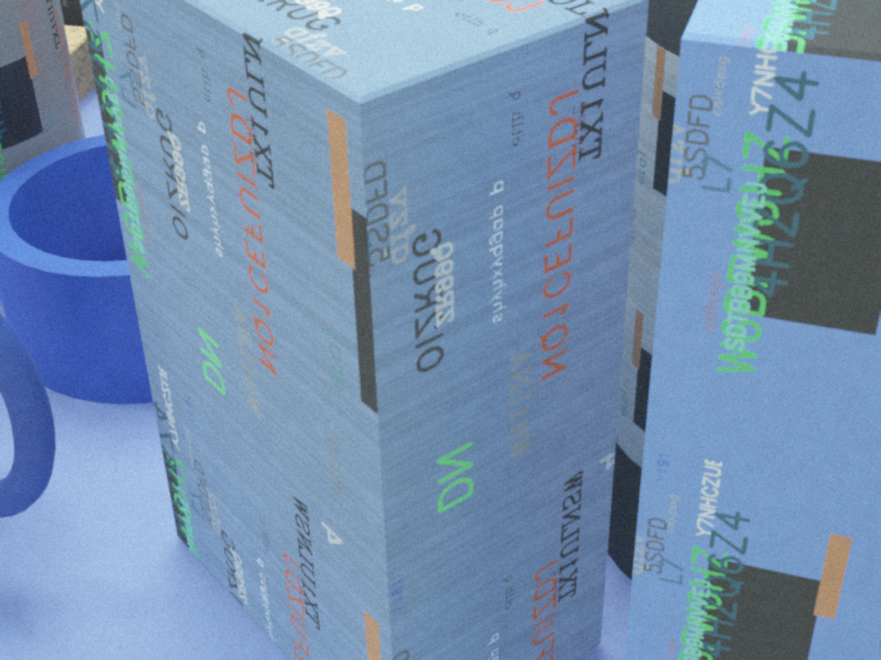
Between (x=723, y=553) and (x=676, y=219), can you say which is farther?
(x=723, y=553)

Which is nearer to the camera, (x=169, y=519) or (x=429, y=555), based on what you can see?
(x=429, y=555)

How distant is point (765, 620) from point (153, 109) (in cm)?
15.5

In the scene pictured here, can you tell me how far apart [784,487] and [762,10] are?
8.0cm

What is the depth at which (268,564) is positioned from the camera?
12.89 inches

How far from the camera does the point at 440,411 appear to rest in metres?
0.261

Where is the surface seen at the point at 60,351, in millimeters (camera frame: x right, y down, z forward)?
(-117, 7, 420)

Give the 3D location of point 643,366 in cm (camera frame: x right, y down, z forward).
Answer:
(4.8, 0.9, 32.3)

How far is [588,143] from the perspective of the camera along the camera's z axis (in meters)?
0.252

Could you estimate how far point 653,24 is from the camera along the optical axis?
0.915 feet

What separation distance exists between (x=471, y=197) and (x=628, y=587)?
159mm

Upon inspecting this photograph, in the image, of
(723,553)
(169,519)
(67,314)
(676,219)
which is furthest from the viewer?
(67,314)

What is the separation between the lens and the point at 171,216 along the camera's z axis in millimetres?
292

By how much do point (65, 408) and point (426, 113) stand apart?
0.241 meters

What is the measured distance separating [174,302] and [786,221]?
0.515 ft

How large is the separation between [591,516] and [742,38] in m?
0.151

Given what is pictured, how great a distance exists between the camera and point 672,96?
0.280 metres

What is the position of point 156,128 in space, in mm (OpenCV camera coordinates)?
(-58, -41, 280)

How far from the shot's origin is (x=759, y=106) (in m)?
0.191

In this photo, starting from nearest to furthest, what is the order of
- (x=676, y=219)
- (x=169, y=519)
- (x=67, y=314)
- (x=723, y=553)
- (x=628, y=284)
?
(x=676, y=219)
(x=723, y=553)
(x=628, y=284)
(x=169, y=519)
(x=67, y=314)

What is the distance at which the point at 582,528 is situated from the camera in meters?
0.313

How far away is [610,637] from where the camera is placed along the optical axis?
0.347 metres

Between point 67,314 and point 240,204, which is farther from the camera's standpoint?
point 67,314
